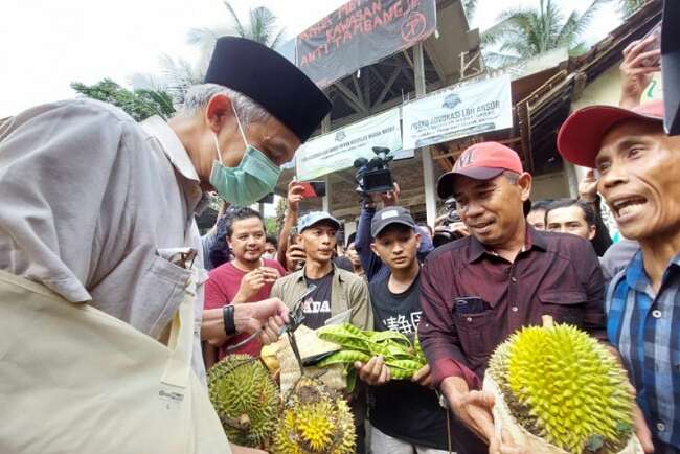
The red baseball cap seen at 596,127 appears at a camera distance of 0.87m.
The blue baseball cap seen at 315,220 appears at a camera distance of 1.73m.
The durian fruit seen at 245,400 appears at a camera distance of 0.90m.
The white face mask seen at 244,175 appears at a camera distance of 0.84m.
The spot at pixel 126,246 appears at a camera distance of 0.62m.
The spot at pixel 116,378 appears at a camera distance of 0.52m.
A straight line from the blue baseball cap seen at 315,220 to the spot at pixel 126,246 would be 1.13m long.
The camera sees the spot at pixel 176,388 at a depth of 0.55m.
